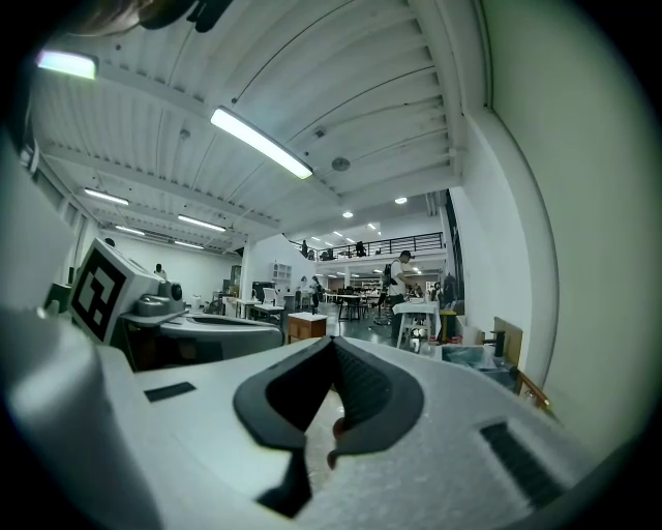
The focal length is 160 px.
the spot at 274,194/the spot at 270,206 closer to camera	the spot at 274,194
depth reading for the spot at 234,291	4.9 meters
the spot at 251,290 to the spot at 260,129 depth separation	3.5 meters
the spot at 251,290 distance from the spot at 234,291	0.9 meters
